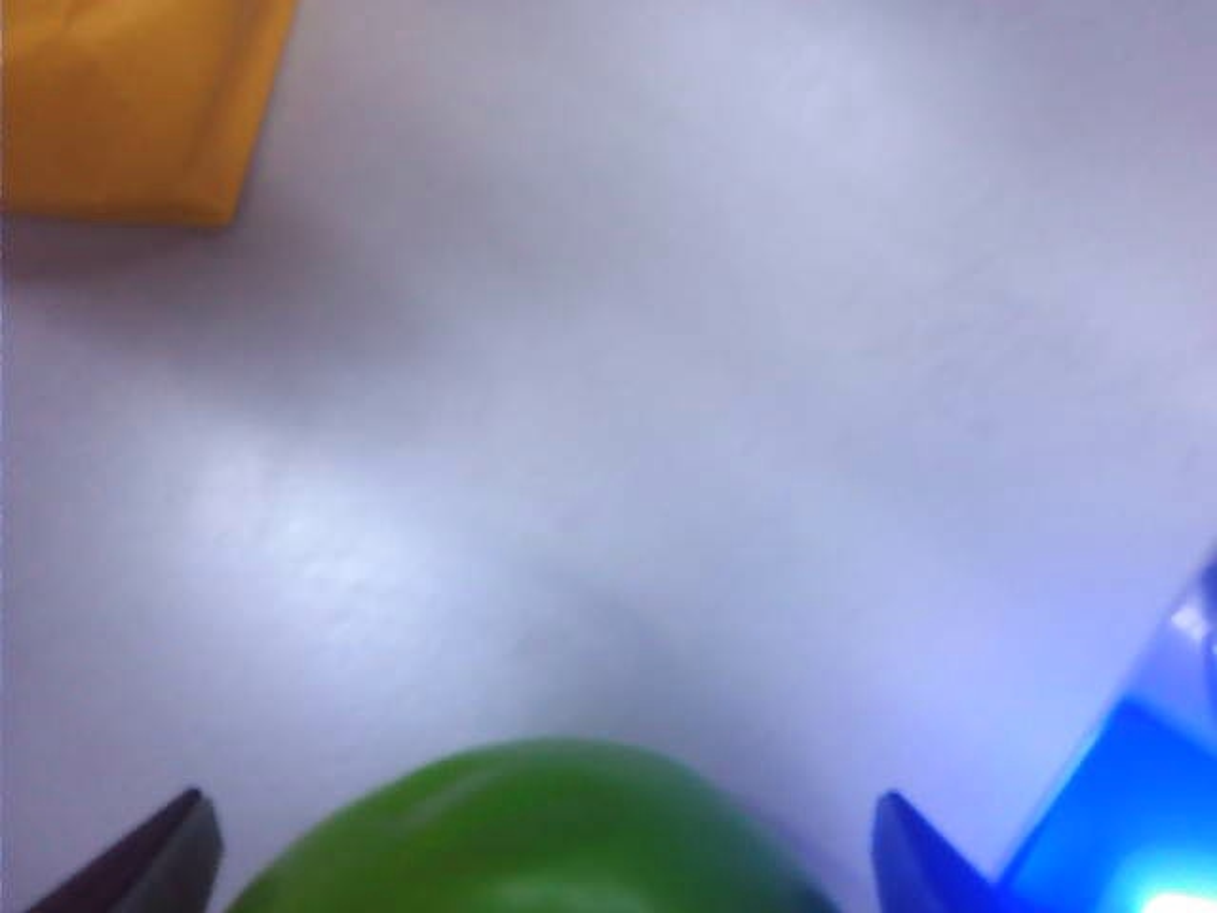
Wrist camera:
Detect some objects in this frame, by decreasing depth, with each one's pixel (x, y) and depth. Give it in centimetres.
blue plastic object: [1132, 828], 13.8 cm
orange block: [135, 111], 13.7 cm

